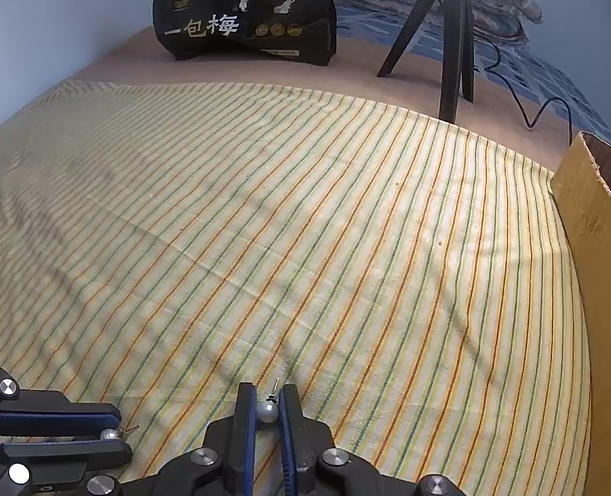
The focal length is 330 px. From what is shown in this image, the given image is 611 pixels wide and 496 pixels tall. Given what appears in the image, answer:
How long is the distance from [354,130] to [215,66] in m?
0.22

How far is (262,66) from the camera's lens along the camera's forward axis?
35.0cm

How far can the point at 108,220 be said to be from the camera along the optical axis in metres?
0.17

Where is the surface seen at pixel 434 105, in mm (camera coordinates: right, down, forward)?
(139, -155, 313)

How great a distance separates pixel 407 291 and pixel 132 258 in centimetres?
13.9

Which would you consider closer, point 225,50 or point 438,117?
point 438,117

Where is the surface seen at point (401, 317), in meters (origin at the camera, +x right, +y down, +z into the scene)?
(0.043, 0.030, 0.142)

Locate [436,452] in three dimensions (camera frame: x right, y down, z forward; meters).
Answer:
(0.054, 0.076, 0.104)

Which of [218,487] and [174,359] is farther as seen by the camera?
[174,359]

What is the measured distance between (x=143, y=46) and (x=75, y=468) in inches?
23.91

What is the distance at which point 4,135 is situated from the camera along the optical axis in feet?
0.91

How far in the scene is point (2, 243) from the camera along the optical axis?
0.17 meters

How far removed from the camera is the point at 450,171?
21.9cm

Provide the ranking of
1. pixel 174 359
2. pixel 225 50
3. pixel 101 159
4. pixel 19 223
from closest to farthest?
pixel 174 359 → pixel 19 223 → pixel 101 159 → pixel 225 50

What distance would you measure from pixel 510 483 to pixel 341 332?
10.5 centimetres

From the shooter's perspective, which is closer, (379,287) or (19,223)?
(379,287)

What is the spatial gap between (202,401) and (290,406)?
3.9 centimetres

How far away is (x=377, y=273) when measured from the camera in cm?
15.7

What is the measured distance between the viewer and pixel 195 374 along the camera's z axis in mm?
120

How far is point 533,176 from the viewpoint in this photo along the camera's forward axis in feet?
0.78

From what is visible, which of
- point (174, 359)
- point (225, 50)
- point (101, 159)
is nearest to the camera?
point (174, 359)

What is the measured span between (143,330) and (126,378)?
23 mm

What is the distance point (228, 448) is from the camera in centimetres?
7.5
